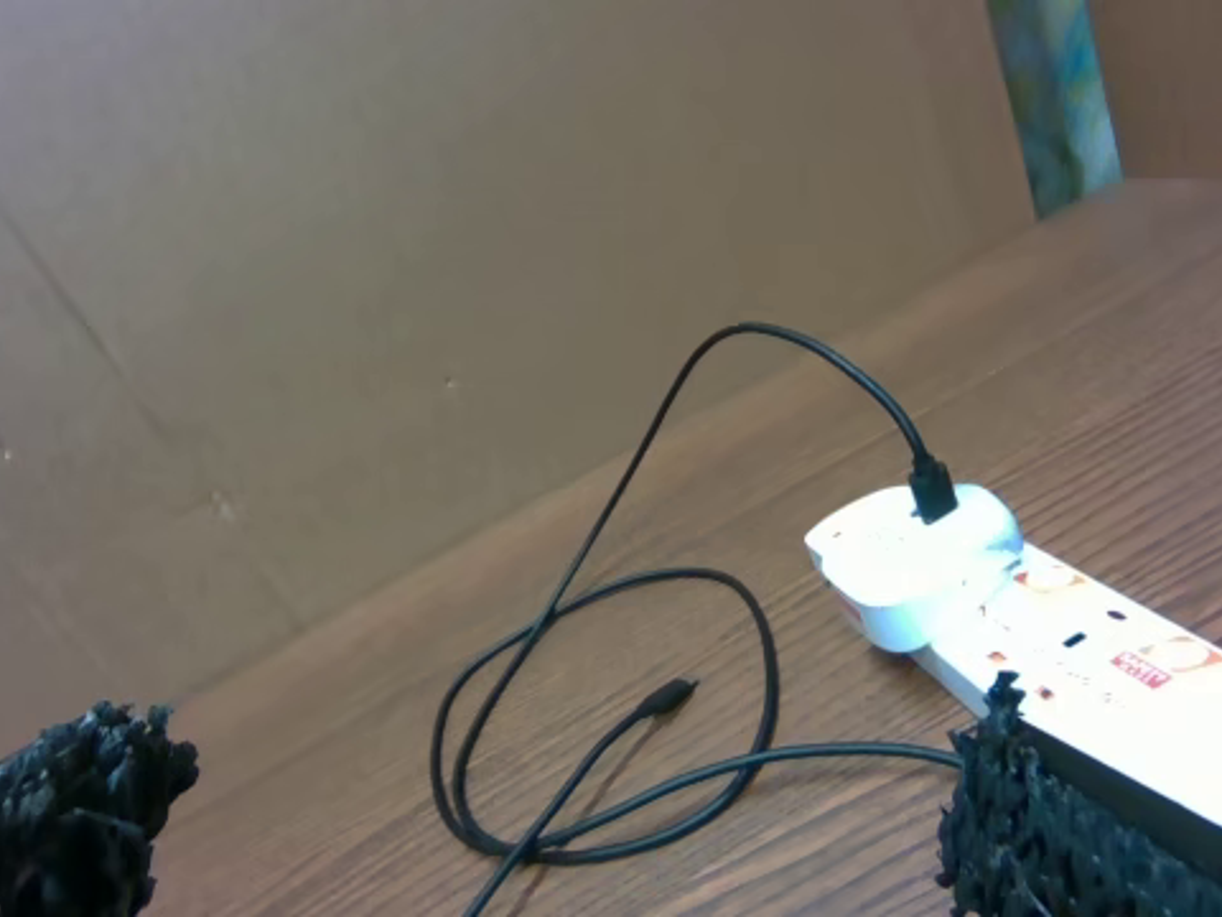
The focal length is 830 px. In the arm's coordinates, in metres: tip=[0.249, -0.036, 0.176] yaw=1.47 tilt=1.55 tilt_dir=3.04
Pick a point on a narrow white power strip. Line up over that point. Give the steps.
Narrow white power strip: at (963, 597)
Where the gripper would land: below the picture
Offset right in the picture ≈ 0.081 m
Offset up in the picture ≈ 0.179 m
Picture right, in the arm's axes = (cos(yaw), sin(yaw)) = (cos(1.47), sin(1.47)) = (0.101, 0.995)
Picture up, in the arm's axes = (-sin(yaw), cos(yaw)) = (-0.995, 0.101)
Move = offset right × picture right + offset up × picture up = 0.081 × (0.101, 0.995) + 0.179 × (-0.995, 0.101) = (-0.170, 0.099) m
Target = tip + move = (0.249, -0.036) + (-0.170, 0.099) = (0.079, 0.063) m
Length of the move = √((-0.170)² + 0.099²) = 0.197 m
Lined up to begin with (within 0.02 m)? 0.197 ≥ 0.02, so no
